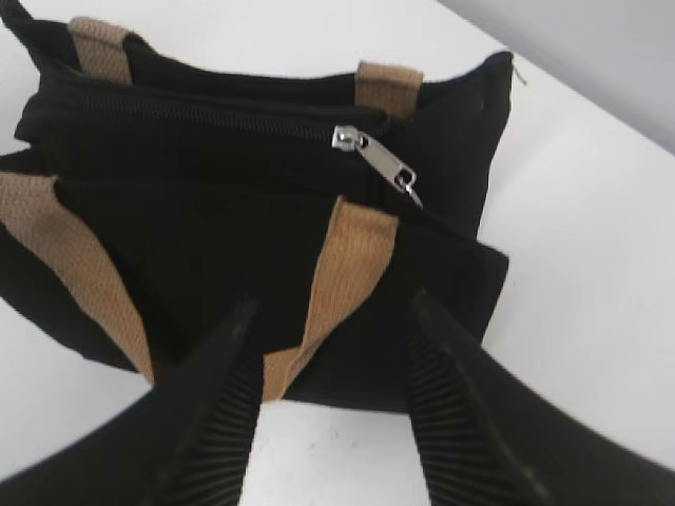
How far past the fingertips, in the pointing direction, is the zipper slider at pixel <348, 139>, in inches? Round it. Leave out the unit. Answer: 3
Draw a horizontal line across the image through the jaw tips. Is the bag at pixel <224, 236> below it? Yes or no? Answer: No
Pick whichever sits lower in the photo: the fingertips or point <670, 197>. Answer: The fingertips
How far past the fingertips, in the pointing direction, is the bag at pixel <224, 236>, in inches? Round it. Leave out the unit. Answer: 3
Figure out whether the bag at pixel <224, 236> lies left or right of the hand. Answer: left
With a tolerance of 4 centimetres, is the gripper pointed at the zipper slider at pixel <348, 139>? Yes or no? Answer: Yes
